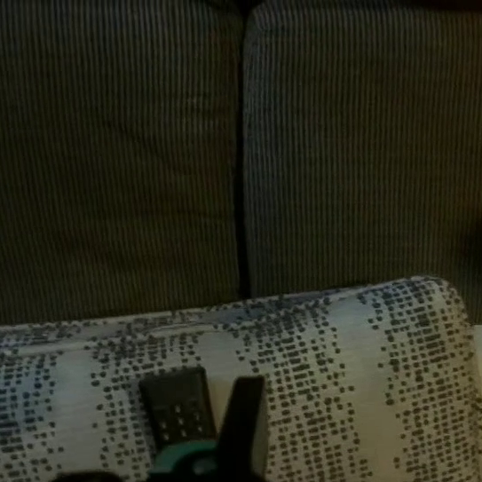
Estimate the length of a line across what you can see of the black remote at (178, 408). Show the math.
Physical size ≈ 4.8 cm
Opposite edges: (148, 416), (210, 401)
Apparent size = √((210 - 148)² + (416 - 401)²) = 64 px
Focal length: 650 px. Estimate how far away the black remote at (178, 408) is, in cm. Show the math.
Distance from the camera = focal length · physical size / apparent size = 650 · 4.8 / 64 = 48.8 cm
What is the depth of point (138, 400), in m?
0.523
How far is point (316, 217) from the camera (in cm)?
65.0
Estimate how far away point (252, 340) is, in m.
0.551
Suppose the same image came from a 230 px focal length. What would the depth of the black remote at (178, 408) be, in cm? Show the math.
Distance from the camera = focal length · physical size / apparent size = 230 · 4.8 / 64 = 17.2 cm
